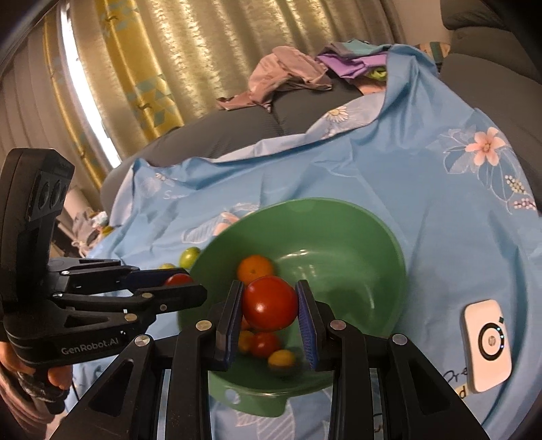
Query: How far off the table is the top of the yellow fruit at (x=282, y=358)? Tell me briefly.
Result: Its top is 2.2 cm up.
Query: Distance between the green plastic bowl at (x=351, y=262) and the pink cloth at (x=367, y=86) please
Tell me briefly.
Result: 56.4 cm
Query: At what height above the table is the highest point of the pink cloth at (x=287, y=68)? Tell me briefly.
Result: It reaches 30.1 cm.
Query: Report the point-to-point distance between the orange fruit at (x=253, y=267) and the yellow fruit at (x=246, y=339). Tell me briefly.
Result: Roughly 8.4 cm.
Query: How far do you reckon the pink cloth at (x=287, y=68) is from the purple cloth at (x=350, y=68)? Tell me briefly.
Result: Somewhere around 18.2 cm.
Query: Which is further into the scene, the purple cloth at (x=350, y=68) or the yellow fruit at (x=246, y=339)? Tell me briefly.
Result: The purple cloth is further away.
